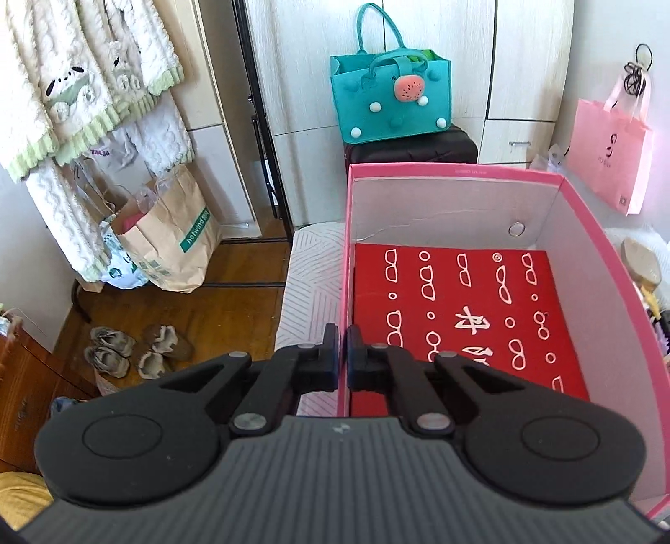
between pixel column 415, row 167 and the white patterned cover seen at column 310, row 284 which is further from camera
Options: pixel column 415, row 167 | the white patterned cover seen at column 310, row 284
the white patterned cover seen at column 310, row 284
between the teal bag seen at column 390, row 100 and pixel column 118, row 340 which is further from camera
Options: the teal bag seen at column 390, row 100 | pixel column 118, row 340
pixel column 118, row 340
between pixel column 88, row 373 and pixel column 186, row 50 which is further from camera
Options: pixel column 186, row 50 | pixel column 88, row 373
pixel column 88, row 373
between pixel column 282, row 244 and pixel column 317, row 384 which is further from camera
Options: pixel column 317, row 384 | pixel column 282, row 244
pixel column 282, row 244
